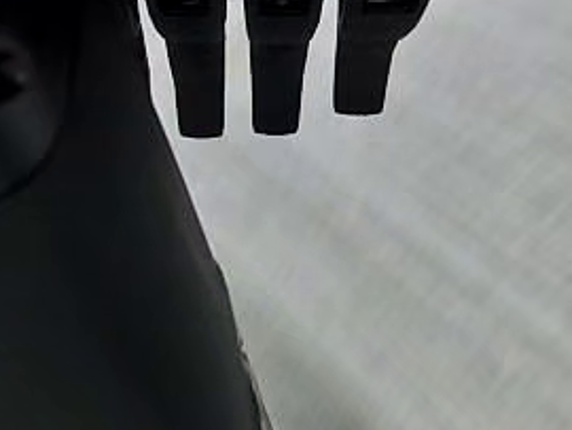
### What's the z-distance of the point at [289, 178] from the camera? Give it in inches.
The camera is 29.9 in from the point at [289, 178].

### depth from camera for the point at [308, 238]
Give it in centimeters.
It's roughly 72.0 cm from the lens.

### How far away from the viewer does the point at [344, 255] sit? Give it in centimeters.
The camera is 69.4 cm from the point at [344, 255].

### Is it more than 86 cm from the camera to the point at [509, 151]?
no

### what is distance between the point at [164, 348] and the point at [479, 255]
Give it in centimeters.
It's about 60.1 cm.

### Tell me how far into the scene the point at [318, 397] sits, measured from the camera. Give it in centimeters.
65.1 cm, roughly.

